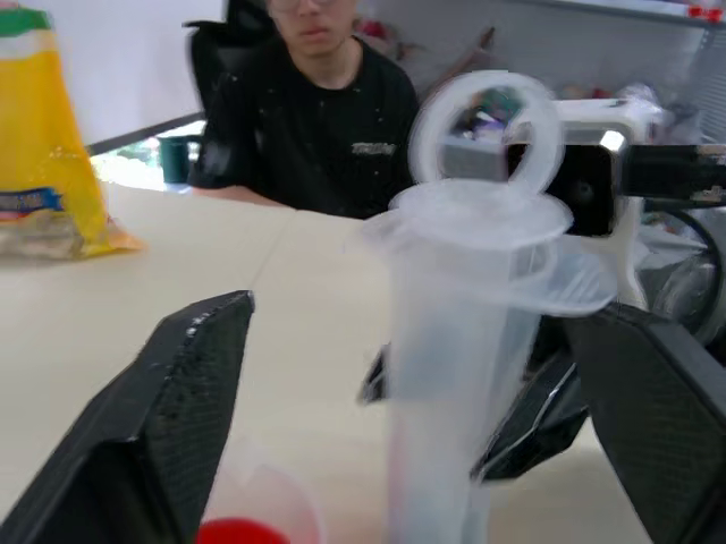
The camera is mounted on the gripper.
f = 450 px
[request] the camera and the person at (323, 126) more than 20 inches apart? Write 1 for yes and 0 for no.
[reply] 1
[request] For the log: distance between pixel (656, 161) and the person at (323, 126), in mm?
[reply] about 819 millimetres
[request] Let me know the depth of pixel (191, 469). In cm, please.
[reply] about 6.9 centimetres
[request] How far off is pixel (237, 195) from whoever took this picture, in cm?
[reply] about 84.0 centimetres
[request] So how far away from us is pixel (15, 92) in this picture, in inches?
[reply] about 15.1 inches
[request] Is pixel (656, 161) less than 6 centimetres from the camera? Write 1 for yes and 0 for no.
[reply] 0
